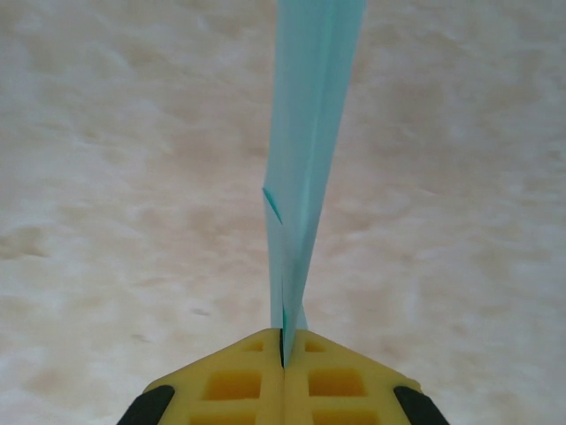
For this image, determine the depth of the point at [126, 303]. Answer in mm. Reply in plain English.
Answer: 292 mm.
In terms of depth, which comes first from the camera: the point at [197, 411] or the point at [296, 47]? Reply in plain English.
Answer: It's the point at [197, 411].
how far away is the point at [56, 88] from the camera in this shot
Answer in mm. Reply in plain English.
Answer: Estimated at 315 mm.
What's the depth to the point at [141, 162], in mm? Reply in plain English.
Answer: I'd say 312 mm.
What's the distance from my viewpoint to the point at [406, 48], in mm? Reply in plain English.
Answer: Looks like 358 mm.
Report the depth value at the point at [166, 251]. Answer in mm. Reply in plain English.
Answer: Around 302 mm.
